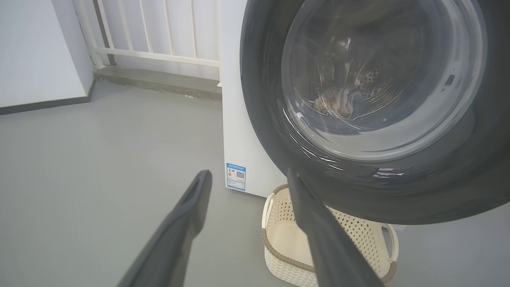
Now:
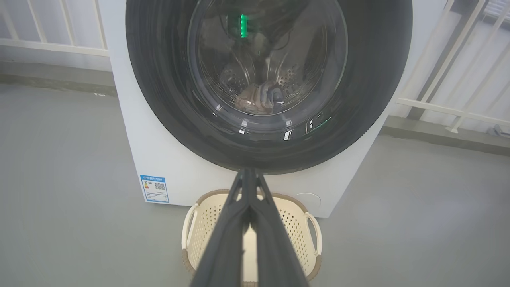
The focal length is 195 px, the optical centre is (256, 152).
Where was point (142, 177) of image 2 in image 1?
[227, 165]
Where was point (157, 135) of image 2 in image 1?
[247, 130]
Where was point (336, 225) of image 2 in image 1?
[411, 239]
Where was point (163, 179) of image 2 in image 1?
[244, 169]
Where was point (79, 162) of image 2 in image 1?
[175, 149]
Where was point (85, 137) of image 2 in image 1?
[178, 130]
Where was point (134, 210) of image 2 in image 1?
[216, 193]
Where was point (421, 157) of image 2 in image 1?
out of view
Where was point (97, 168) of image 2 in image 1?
[188, 156]
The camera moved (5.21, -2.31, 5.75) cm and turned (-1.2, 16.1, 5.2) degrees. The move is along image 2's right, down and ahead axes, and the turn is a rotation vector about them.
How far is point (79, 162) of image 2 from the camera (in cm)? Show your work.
Same point in image 1: (175, 149)
Lens distortion: too large to triangulate
Depth by eye ~ 71.5 cm
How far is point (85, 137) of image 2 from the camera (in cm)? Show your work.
Same point in image 1: (178, 130)
Lens distortion: too large to triangulate
Depth by eye ~ 84.2 cm
